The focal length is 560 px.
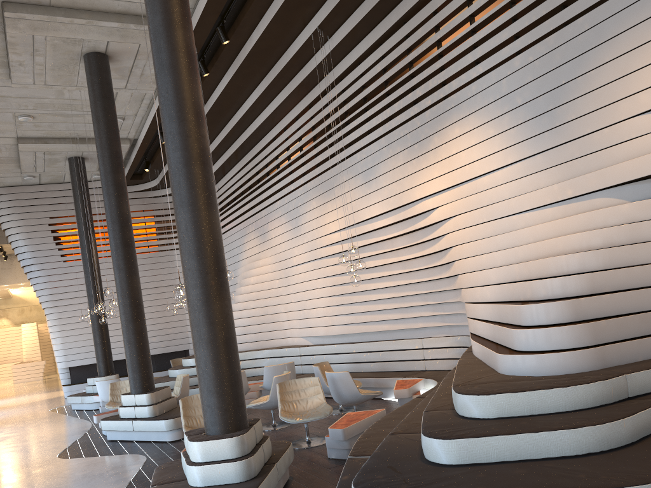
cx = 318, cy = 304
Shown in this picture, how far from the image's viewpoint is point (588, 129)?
516cm

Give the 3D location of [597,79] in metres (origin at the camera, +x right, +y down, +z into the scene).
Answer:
(2.49, -2.01, 5.02)

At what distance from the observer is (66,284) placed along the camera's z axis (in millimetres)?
16160

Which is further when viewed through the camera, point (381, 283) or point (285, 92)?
point (285, 92)

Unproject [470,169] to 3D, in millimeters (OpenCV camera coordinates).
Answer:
(1771, -1586, 6567)

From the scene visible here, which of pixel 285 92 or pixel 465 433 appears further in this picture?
pixel 285 92

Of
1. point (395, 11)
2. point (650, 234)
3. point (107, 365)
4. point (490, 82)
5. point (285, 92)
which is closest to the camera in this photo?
point (650, 234)

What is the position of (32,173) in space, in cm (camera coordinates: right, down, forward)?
(-726, -334, 1422)

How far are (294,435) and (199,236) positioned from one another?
12.1 feet

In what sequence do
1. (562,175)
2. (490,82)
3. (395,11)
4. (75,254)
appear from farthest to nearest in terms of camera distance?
(75,254) → (395,11) → (490,82) → (562,175)

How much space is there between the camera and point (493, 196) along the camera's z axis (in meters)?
6.30

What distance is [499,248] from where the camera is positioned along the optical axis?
6.20 m

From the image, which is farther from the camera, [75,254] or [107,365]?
[75,254]

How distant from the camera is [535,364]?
417cm

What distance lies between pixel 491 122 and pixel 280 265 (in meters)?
6.38

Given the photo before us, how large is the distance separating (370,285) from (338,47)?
12.1 feet

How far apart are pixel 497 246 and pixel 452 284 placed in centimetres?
153

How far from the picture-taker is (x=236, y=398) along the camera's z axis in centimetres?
472

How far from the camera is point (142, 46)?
8666 millimetres

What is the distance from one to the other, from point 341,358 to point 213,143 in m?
6.12

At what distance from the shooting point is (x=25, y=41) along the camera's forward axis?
26.4 feet

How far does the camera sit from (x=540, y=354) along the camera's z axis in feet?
13.6

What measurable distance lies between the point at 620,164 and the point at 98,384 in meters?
10.2
